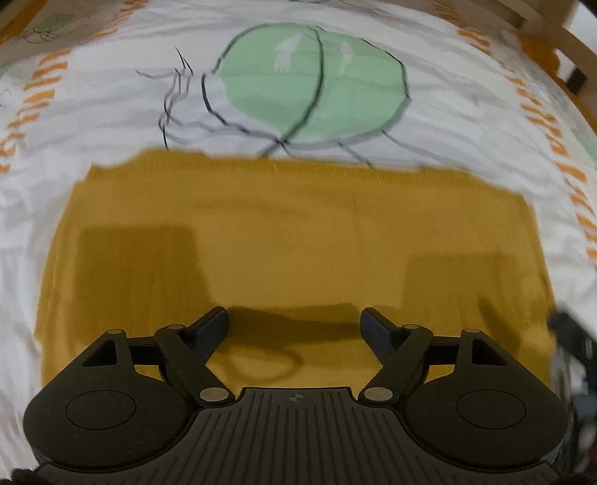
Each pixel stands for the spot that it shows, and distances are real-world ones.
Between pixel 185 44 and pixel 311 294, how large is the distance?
0.366 metres

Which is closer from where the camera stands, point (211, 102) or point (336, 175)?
point (336, 175)

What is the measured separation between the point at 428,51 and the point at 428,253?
0.376 m

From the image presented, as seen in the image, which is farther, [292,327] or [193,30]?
[193,30]

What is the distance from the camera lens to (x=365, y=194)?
205 mm

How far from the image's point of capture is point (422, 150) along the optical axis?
24.0cm

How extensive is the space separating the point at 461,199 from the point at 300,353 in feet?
0.594

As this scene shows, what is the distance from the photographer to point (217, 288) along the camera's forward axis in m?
0.166

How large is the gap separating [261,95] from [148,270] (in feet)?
0.689

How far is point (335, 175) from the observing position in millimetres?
207

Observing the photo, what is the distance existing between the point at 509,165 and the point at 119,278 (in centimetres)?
40.4

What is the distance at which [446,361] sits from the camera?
87mm

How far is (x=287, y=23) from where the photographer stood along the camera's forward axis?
0.975 feet

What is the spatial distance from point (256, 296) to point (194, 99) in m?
0.234

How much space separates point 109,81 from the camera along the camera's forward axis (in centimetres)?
26.4

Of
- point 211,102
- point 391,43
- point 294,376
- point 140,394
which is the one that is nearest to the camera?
point 140,394

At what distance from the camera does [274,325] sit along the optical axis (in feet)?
0.523

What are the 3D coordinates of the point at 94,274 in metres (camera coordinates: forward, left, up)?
(0.159, 0.142, -0.017)

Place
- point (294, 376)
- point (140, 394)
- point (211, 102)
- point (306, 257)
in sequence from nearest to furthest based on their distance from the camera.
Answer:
point (140, 394)
point (294, 376)
point (306, 257)
point (211, 102)

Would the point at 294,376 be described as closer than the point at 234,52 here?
Yes

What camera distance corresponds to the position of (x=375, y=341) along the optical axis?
11.8 centimetres

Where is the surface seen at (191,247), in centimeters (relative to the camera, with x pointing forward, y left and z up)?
(17.5, 6.8, 0.1)

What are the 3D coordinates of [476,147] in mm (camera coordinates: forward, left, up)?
(252, -206, 116)
